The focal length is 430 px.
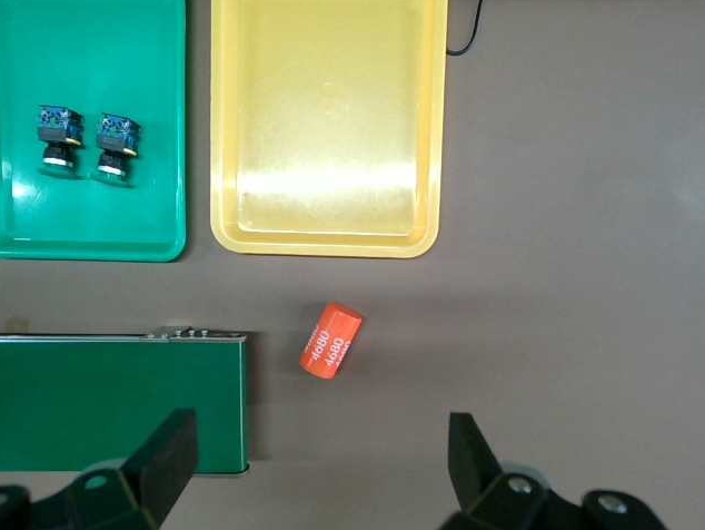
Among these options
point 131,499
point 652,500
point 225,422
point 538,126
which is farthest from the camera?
point 652,500

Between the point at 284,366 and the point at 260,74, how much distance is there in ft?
1.169

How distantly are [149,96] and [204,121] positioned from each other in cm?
7.2

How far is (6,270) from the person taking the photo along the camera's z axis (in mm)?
533

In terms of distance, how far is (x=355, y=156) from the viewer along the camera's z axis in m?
0.518

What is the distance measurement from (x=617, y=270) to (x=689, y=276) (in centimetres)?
9.1

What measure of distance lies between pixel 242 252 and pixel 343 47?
26.9 cm

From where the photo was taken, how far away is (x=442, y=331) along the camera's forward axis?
0.534 metres

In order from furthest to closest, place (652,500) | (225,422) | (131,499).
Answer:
(652,500), (225,422), (131,499)

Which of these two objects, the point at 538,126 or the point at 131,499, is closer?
the point at 131,499

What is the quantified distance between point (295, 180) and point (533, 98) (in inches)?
11.87

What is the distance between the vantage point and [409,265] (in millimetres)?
528

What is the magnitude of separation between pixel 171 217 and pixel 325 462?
363mm

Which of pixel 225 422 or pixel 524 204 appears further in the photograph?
pixel 524 204

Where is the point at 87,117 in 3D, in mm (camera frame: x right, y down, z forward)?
(-321, -178, 518)

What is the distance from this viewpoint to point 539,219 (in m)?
0.521

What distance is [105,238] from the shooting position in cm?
52.9

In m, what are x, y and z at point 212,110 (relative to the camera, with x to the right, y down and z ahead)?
(-0.160, -0.176, 0.491)

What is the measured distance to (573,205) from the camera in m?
0.520

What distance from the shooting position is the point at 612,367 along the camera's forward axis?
53.5cm

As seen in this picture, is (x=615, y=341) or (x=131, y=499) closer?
(x=131, y=499)

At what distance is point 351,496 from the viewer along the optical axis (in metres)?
0.552

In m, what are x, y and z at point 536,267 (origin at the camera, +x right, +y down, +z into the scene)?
(0.226, 0.004, 0.526)
